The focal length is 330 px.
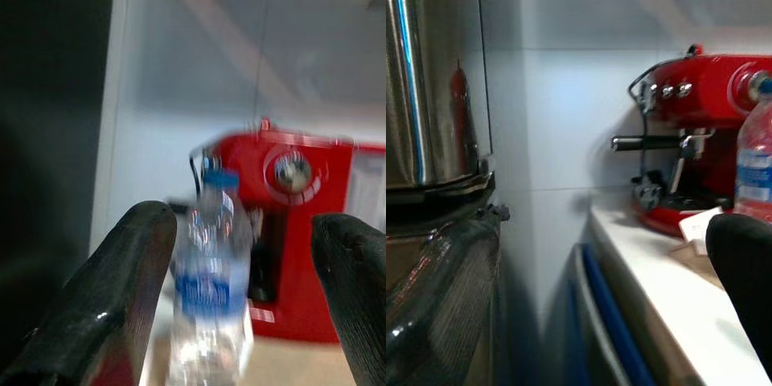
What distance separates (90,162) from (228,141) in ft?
0.984

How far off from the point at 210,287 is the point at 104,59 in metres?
0.568

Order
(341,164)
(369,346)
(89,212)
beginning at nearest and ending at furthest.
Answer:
1. (369,346)
2. (341,164)
3. (89,212)

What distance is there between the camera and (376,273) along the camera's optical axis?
0.063 meters

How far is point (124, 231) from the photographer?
76 mm

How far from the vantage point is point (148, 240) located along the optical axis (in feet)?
0.244

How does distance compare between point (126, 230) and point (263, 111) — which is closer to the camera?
point (126, 230)

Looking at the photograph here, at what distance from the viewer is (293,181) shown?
41.2 cm

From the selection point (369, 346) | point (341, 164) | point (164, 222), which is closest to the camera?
point (369, 346)

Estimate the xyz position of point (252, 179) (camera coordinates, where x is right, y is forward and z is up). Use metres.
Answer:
(0.078, 0.425, 0.019)

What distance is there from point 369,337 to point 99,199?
2.194 ft

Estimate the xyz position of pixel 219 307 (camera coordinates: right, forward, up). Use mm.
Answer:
(21, 254, -89)

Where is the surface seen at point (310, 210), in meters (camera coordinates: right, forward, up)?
(0.154, 0.414, -0.022)

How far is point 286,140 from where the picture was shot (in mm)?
416

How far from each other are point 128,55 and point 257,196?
0.453 m

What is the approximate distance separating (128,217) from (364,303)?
58 mm

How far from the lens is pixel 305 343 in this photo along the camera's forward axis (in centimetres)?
42.3

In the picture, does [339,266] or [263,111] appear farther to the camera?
[263,111]

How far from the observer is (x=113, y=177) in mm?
708

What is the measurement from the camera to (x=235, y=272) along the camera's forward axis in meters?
0.257

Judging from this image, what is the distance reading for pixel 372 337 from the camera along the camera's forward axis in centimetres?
6.3

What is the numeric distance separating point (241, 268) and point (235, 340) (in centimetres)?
6.3

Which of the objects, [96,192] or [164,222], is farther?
[96,192]
